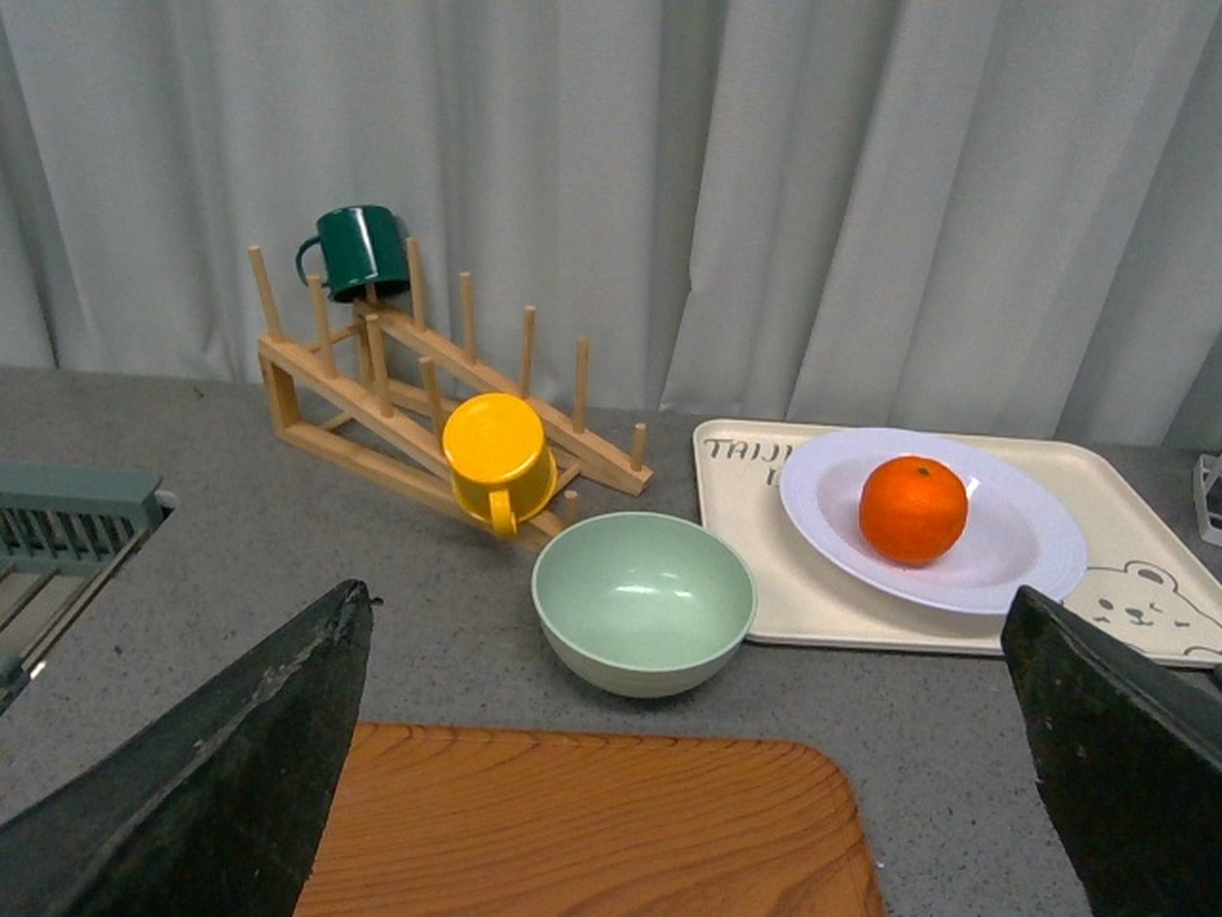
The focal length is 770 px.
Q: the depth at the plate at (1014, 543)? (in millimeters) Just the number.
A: 601
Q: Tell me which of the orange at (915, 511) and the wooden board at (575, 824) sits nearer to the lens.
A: wooden board
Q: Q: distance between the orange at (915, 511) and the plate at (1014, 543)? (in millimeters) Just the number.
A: 133
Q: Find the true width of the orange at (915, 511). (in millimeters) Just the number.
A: 73
